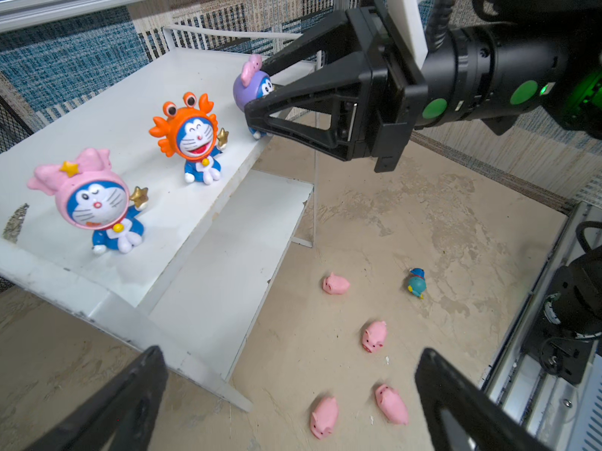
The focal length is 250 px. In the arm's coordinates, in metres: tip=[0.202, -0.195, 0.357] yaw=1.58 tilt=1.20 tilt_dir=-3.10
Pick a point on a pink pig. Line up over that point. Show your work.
Pink pig: pixel (392, 406)
Spot straight below the gripper: (308, 435)
Gap right in the picture ≈ 0.115 m
Gap up in the picture ≈ 0.026 m
Picture right, in the arm's axes = (cos(yaw), sin(yaw)) = (cos(1.58), sin(1.58)) = (-0.009, 1.000)
Picture up, in the arm's axes = (-sin(yaw), cos(yaw)) = (-1.000, -0.009)
Move = gap right × picture right + gap up × picture up = 0.115 × (-0.009, 1.000) + 0.026 × (-1.000, -0.009) = (-0.027, 0.115) m
New position = tip + move = (0.202, -0.195) + (-0.027, 0.115) = (0.175, -0.080) m
Distance to move = √((-0.027)² + 0.115²) = 0.118 m
Lined up before moving (within 0.02 m)? 0.118 ≥ 0.02, so no
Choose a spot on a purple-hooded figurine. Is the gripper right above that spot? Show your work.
Purple-hooded figurine: pixel (252, 85)
Spot straight below the gripper: (308, 435)
Gap right in the picture ≈ -0.024 m
Gap up in the picture ≈ 0.146 m
Picture right, in the arm's axes = (cos(yaw), sin(yaw)) = (cos(1.58), sin(1.58)) = (-0.009, 1.000)
Picture up, in the arm's axes = (-sin(yaw), cos(yaw)) = (-1.000, -0.009)
Move = gap right × picture right + gap up × picture up = -0.024 × (-0.009, 1.000) + 0.146 × (-1.000, -0.009) = (-0.146, -0.025) m
New position = tip + move = (0.202, -0.195) + (-0.146, -0.025) = (0.056, -0.220) m
Distance to move = √((-0.146)² + (-0.025)²) = 0.148 m
Lined up (within 0.02 m)? 0.148 ≥ 0.02, so no
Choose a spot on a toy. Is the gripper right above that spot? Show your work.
Toy: pixel (88, 190)
Spot straight below the gripper: (308, 435)
Gap right in the picture ≈ -0.090 m
Gap up in the picture ≈ 0.061 m
Picture right, in the arm's axes = (cos(yaw), sin(yaw)) = (cos(1.58), sin(1.58)) = (-0.009, 1.000)
Picture up, in the arm's axes = (-sin(yaw), cos(yaw)) = (-1.000, -0.009)
Move = gap right × picture right + gap up × picture up = -0.090 × (-0.009, 1.000) + 0.061 × (-1.000, -0.009) = (-0.060, -0.091) m
New position = tip + move = (0.202, -0.195) + (-0.060, -0.091) = (0.142, -0.286) m
Distance to move = √((-0.060)² + (-0.091)²) = 0.109 m
Lined up (within 0.02 m)? 0.109 ≥ 0.02, so no
